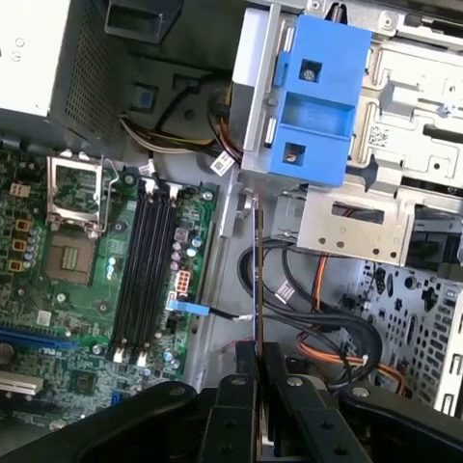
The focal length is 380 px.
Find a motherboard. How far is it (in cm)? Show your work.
Position in the image: (59, 258)
Edges: (41, 424), (75, 154)
Size in pixels = sqrt((75 - 41)^2 + (424 - 154)^2) = 272 px
Physical size ≈ 24.9 cm
Depth = focal length * physical size / size in pixels = 380 * 24.9 / 272 = 34.8 cm
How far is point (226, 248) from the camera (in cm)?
36.3
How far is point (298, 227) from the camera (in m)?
0.309
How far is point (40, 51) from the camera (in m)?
0.199
